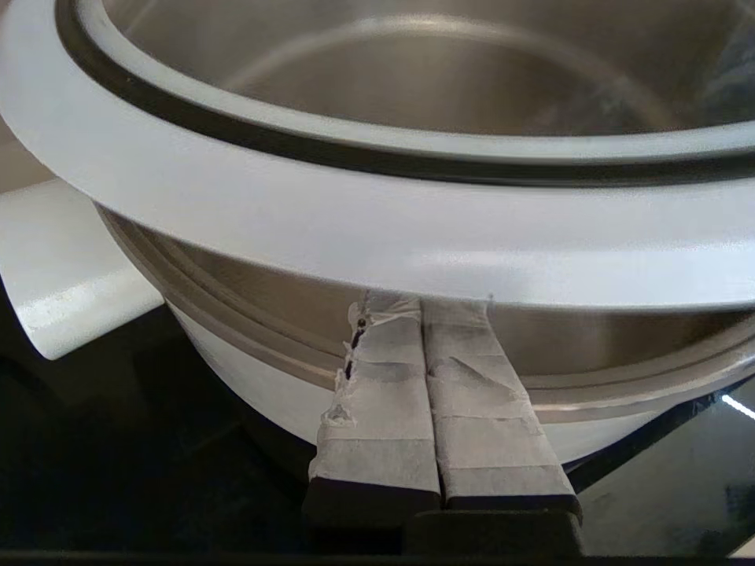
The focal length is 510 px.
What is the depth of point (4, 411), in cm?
24.0
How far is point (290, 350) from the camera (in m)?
0.14
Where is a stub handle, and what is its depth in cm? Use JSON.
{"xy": [64, 268], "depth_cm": 18.0}
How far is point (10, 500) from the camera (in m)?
0.22
